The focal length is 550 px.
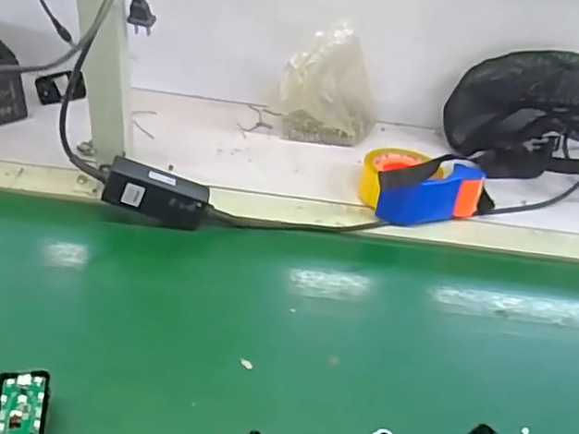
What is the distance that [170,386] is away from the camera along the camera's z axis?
68.7 centimetres

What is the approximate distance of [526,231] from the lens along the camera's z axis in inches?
29.32

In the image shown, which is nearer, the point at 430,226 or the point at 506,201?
the point at 430,226

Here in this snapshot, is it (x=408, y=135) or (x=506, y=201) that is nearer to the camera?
(x=506, y=201)

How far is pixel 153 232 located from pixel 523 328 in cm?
46.2

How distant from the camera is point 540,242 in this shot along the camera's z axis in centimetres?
73.4

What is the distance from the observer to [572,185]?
2.777 feet

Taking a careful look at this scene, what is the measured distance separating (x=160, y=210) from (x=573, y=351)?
490 mm

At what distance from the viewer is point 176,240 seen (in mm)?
725

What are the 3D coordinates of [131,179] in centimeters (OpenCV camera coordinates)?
(-17.8, -4.2, 62.4)

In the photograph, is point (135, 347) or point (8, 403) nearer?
point (8, 403)

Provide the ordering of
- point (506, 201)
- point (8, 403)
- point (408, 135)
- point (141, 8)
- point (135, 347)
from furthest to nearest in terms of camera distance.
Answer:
point (408, 135), point (506, 201), point (135, 347), point (141, 8), point (8, 403)

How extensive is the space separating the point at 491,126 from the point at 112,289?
0.621 meters

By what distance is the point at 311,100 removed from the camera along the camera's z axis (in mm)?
789

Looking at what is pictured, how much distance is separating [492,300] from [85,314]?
49.1 centimetres

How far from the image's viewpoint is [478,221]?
744 mm

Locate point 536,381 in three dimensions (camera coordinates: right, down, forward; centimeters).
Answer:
(25.4, 17.0, 56.7)

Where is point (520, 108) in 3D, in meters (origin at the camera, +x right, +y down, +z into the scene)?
(0.358, -0.169, 0.856)

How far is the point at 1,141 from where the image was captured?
2.452 ft

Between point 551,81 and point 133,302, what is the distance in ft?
2.200

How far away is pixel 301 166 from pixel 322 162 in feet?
0.102

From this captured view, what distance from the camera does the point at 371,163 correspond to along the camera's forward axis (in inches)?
29.01

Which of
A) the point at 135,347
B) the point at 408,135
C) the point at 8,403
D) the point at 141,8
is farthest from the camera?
the point at 408,135
